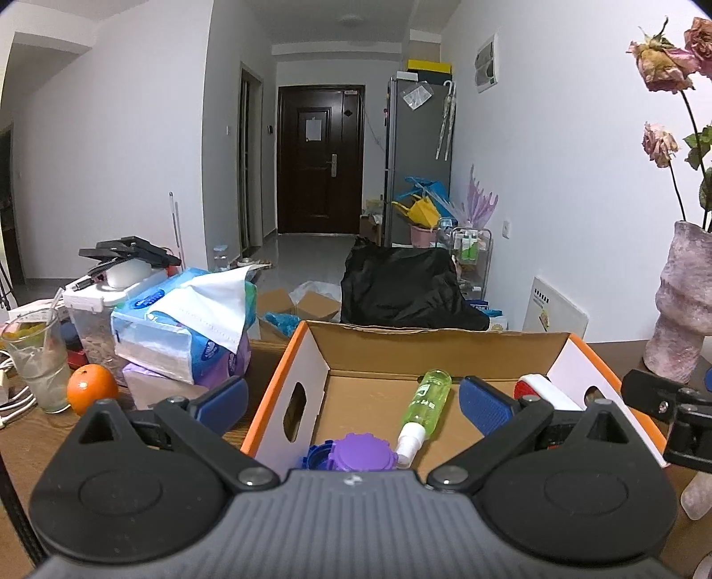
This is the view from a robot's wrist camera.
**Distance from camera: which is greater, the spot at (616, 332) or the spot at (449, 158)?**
The more distant is the spot at (449, 158).

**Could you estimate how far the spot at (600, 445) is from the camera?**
Roughly 58 mm from the viewpoint.

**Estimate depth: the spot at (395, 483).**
About 57 mm.

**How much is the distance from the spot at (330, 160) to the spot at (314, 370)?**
Around 4385 mm, point to point.

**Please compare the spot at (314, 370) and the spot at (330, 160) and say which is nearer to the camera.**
the spot at (314, 370)

